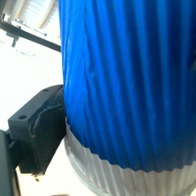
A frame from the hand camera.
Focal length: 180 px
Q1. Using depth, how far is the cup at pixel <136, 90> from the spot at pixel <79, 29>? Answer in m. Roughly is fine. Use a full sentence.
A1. A string stretched from the cup at pixel <136, 90> to the spot at pixel <79, 29> would measure 0.02 m.

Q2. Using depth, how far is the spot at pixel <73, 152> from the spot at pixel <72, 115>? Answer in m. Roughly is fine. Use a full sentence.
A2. A string stretched from the spot at pixel <73, 152> to the spot at pixel <72, 115> would measure 0.02 m.

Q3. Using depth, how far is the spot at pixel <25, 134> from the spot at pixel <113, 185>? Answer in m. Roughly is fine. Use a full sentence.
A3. A string stretched from the spot at pixel <25, 134> to the spot at pixel <113, 185> would measure 0.04 m.

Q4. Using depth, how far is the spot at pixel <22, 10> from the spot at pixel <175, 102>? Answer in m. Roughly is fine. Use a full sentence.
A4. A string stretched from the spot at pixel <22, 10> to the spot at pixel <175, 102> would measure 0.12 m.

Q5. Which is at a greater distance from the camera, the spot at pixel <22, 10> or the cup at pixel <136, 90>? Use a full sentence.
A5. Seen from the camera, of the spot at pixel <22, 10> and the cup at pixel <136, 90> the further one is the spot at pixel <22, 10>.

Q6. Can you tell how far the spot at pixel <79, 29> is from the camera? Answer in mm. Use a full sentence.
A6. In camera coordinates, the spot at pixel <79, 29> has a depth of 51 mm.

